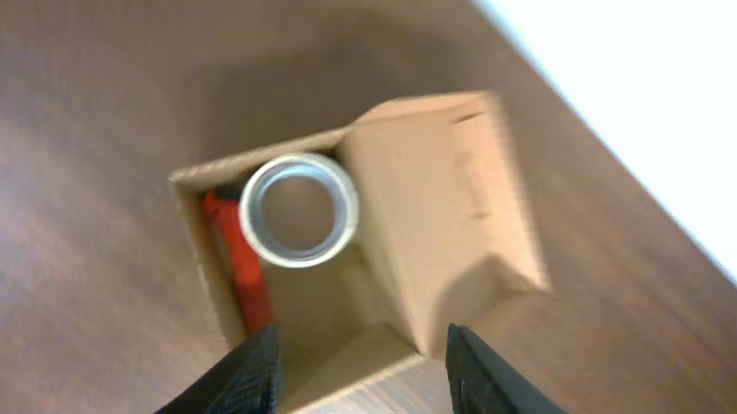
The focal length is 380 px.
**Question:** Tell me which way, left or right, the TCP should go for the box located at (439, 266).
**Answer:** Right

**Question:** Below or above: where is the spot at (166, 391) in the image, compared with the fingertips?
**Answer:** Below

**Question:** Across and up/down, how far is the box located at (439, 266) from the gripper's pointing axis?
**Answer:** 6.2 cm to the right and 10.8 cm down

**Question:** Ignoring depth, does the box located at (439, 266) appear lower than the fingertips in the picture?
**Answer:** No

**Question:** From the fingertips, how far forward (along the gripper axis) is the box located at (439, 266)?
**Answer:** Approx. 19.7 cm

